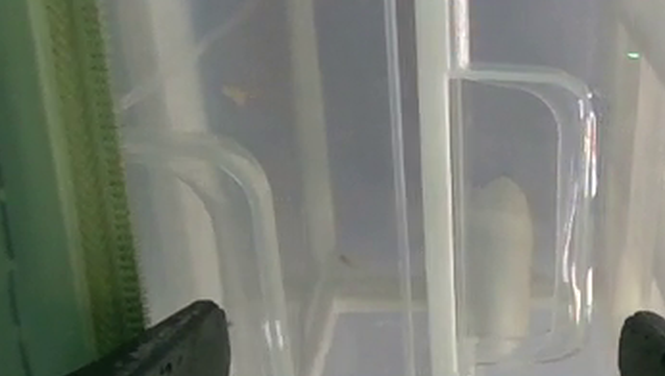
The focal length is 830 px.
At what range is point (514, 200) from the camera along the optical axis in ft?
0.833

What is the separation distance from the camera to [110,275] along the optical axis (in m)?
0.131

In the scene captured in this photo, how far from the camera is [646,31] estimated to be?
0.644 ft

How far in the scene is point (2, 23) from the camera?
0.396 ft

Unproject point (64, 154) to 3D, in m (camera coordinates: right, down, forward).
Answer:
(-0.038, -0.005, 0.124)

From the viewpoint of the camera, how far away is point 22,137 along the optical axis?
0.404 ft

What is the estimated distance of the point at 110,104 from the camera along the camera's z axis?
0.127m

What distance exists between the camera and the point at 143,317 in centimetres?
13.6

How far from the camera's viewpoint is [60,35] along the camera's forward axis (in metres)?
0.121

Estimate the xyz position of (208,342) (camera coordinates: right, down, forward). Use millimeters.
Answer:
(-20, 25, 137)

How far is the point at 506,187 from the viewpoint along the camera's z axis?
255 mm
